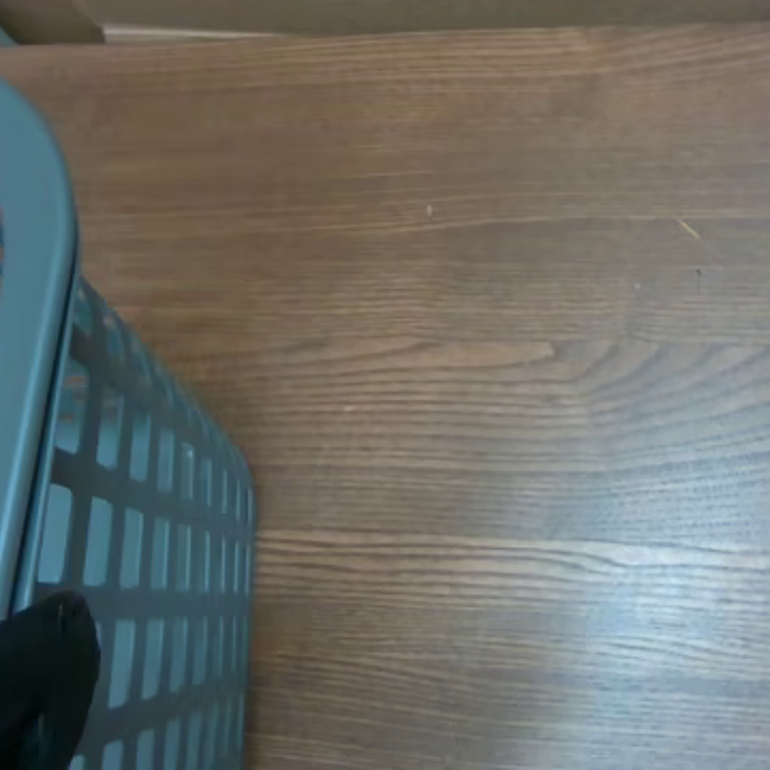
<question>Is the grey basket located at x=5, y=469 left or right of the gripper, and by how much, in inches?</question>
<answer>left by 3.8 in</answer>
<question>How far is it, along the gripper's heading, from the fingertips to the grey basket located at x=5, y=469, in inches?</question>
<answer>2.2 in</answer>
